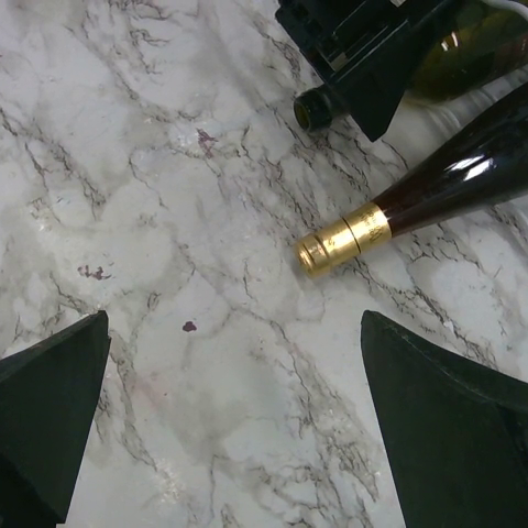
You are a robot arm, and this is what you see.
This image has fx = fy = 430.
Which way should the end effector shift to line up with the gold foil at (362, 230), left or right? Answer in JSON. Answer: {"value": "right"}
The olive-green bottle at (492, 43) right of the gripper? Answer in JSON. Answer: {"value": true}
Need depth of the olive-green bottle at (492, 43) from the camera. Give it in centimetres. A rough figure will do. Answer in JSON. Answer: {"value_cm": 29}
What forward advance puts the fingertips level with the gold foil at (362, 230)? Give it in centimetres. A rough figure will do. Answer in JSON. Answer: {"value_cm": 12}
